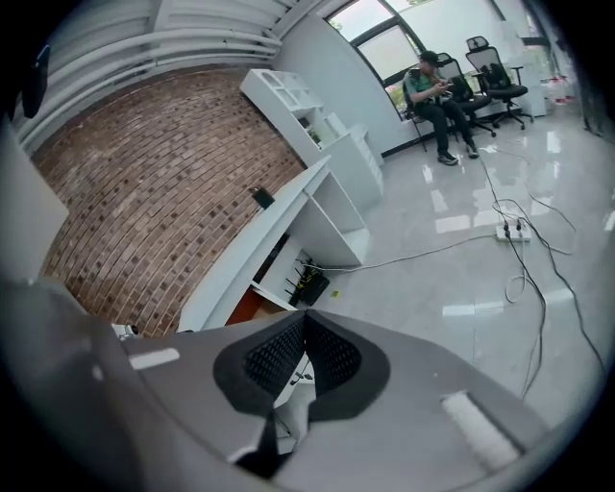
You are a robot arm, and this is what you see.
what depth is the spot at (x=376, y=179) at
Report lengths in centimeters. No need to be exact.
138
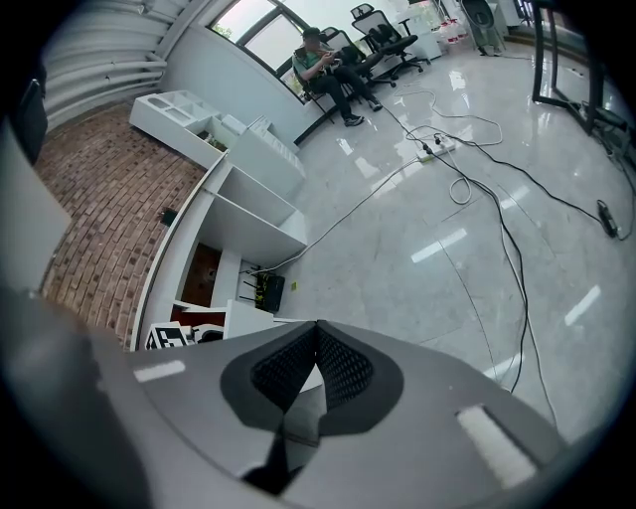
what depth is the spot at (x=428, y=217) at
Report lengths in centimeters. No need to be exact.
58
